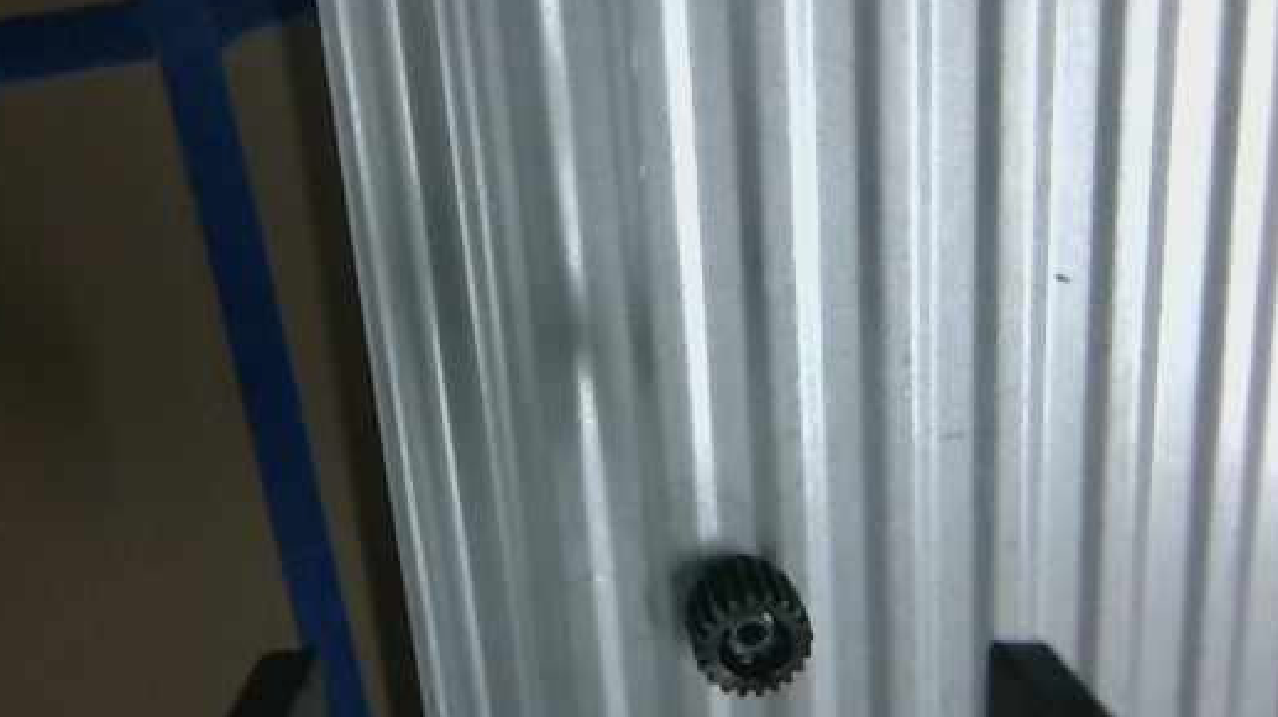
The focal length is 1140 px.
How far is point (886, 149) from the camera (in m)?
0.189
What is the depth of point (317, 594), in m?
0.209
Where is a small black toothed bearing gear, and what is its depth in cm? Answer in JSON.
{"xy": [747, 624], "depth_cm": 20.5}
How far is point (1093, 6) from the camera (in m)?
0.183
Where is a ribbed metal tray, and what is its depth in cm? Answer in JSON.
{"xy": [841, 72], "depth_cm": 18.5}
